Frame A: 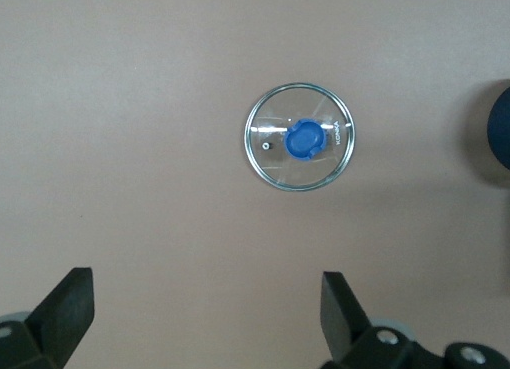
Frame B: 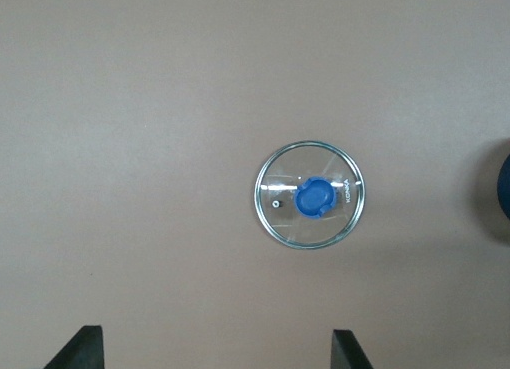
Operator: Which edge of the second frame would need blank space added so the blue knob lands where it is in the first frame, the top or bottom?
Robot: Bottom
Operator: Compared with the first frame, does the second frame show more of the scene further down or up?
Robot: Up
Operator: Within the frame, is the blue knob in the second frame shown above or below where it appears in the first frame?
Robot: Below
